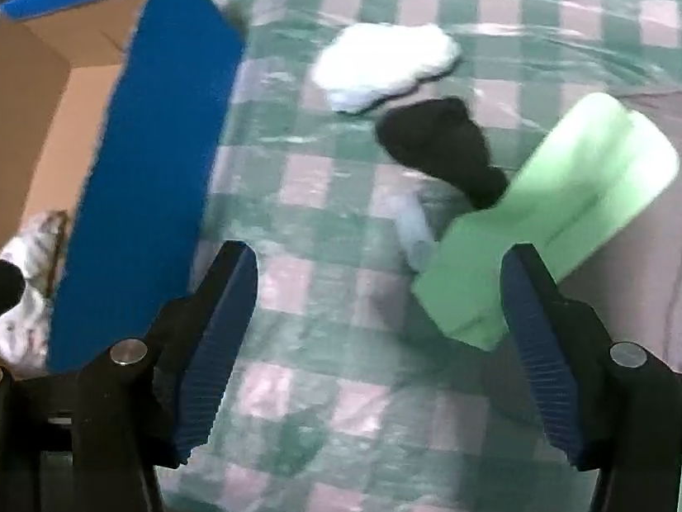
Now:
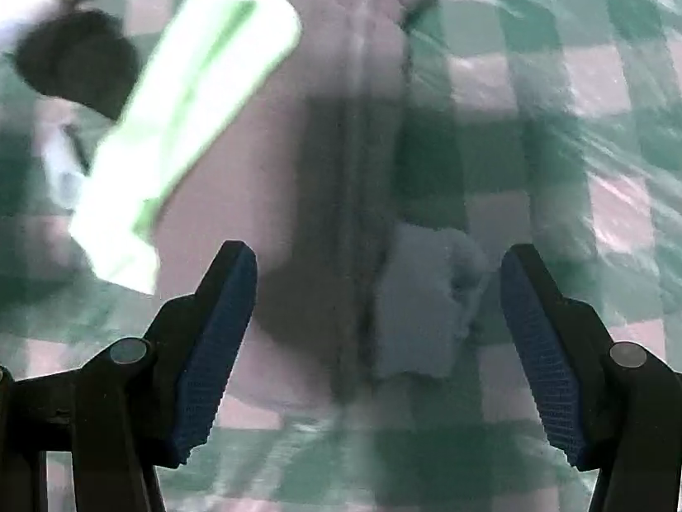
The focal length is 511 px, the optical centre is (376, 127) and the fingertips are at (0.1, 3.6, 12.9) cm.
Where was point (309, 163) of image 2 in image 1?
[652, 264]
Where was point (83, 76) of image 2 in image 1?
[457, 160]
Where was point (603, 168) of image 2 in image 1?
out of view
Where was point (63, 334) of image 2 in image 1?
[387, 378]
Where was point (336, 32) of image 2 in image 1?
out of view
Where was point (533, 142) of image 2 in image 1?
out of view
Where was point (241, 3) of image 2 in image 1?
[622, 133]
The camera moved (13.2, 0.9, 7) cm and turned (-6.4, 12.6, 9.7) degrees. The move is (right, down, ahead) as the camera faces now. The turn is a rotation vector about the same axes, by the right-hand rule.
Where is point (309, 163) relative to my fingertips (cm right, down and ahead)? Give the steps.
In image 1: (652, 264)
Lens distortion: too large to triangulate
Estimated depth ≈ 20.1 cm
Right of the camera = (x − centre x) × depth ÷ focal length = (309 − 376) × 20.1 ÷ 511 = -2.6 cm
Down from the camera = (y − centre y) × depth ÷ focal length = (163 − 127) × 20.1 ÷ 511 = 1.4 cm
From the fingertips = (right, down, depth) − fingertips = (-2.6, 1.4, 20.1) − (0.1, 3.6, 12.9) = (-2.7, -2.2, 7.2) cm
Would the fingertips close on that exact spot? no
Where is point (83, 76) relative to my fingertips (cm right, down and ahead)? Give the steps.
In image 1: (457, 160)
Lens distortion: too large to triangulate
Estimated depth ≈ 23.0 cm
Right of the camera ≈ -15.0 cm
Down from the camera ≈ -2.6 cm
From the fingertips = (right, down, depth) − fingertips = (-15.0, -2.6, 23.0) − (0.1, 3.6, 12.9) = (-15.1, -6.2, 10.1) cm
Would the fingertips close on that exact spot? no
